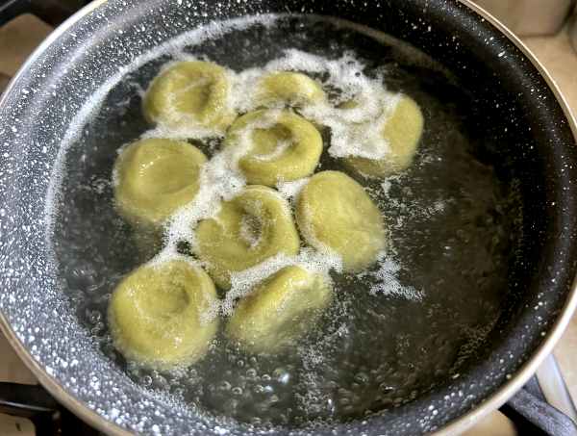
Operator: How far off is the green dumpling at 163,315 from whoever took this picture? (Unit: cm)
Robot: 38.5
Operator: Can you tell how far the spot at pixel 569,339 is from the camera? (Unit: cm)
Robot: 46.0
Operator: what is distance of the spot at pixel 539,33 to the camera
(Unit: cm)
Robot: 56.9
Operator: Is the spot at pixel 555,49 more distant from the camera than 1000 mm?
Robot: no
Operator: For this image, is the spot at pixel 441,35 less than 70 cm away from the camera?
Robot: yes
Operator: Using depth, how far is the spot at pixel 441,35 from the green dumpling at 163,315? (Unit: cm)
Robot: 18.9
